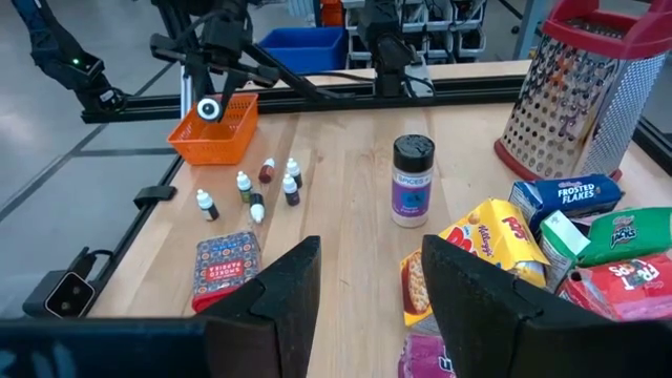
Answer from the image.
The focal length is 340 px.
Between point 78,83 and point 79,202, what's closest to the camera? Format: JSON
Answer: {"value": "point 78,83"}
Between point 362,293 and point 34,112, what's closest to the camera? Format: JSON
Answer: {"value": "point 362,293"}
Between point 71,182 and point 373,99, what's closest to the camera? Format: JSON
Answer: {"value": "point 373,99"}
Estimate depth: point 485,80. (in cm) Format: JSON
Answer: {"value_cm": 66.3}
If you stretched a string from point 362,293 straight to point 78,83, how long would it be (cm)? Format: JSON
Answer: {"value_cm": 67.9}
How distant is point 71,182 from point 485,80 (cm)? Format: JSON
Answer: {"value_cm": 236.1}
